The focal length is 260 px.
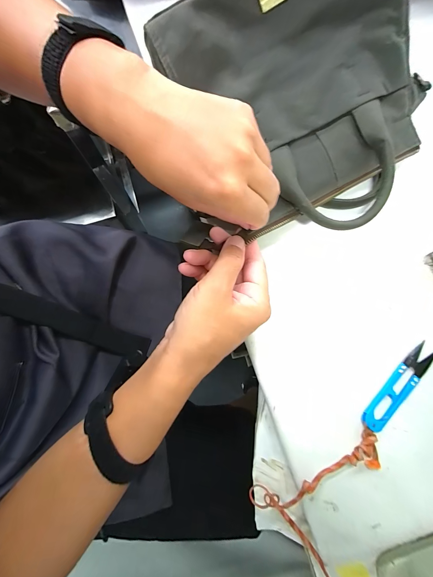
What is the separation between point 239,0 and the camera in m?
0.206

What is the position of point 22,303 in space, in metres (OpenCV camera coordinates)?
(-0.239, 0.016, 0.307)

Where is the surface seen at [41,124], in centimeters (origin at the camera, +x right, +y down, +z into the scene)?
(-34.0, -31.8, 45.9)

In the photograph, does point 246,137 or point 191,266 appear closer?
point 246,137

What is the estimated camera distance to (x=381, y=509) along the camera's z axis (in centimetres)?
24.4

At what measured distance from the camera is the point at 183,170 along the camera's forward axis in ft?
0.536

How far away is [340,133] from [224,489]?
0.469 m

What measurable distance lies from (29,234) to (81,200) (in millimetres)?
262

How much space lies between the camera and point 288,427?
25.5cm

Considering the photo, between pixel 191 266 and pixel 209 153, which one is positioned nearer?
pixel 209 153

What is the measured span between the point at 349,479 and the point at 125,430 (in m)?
0.203

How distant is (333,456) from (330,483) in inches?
1.03

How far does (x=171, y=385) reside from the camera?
8.07 inches

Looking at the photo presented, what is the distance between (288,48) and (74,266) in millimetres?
367

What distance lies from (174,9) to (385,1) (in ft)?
0.642

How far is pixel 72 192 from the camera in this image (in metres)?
0.579

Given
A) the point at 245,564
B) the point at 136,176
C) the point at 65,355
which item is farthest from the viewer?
the point at 136,176

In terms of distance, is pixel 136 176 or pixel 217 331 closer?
pixel 217 331

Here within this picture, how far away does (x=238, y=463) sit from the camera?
39.0 cm

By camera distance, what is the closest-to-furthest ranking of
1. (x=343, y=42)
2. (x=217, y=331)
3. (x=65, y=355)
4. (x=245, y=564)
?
(x=217, y=331)
(x=343, y=42)
(x=65, y=355)
(x=245, y=564)

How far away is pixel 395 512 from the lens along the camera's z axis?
0.242 metres

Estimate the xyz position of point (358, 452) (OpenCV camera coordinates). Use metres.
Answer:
(0.124, 0.143, 0.245)

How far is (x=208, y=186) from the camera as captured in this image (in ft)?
0.537
